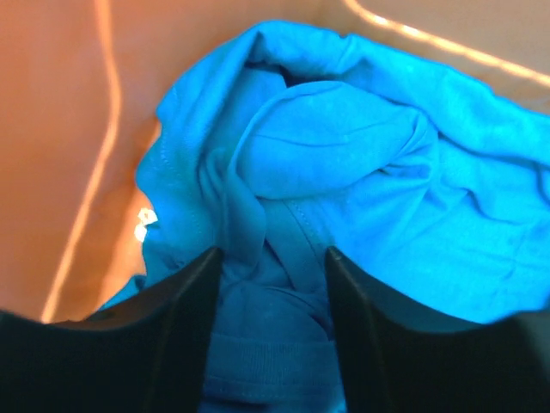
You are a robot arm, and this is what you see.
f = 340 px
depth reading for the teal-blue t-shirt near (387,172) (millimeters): 153
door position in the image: can't see any door
